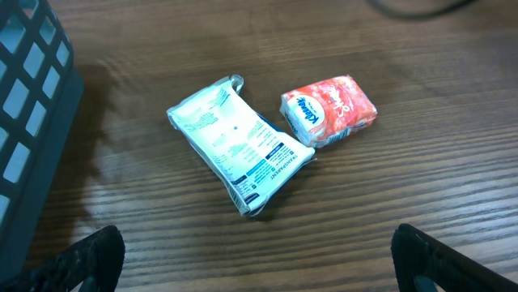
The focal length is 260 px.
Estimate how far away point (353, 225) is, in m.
0.211
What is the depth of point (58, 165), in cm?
23.5
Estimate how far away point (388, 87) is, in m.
0.284
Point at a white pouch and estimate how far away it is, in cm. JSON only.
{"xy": [254, 156], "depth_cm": 21.2}
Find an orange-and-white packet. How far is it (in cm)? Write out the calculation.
Position in the image: (328, 109)
Edge pixels: (290, 126), (364, 93)
Apparent span = √((364 - 290)² + (126 - 93)²) = 81 px
Physical span ≈ 7.3 cm
Distance = focal length · physical span / apparent span = 260 · 7.3 / 81 = 23.4 cm
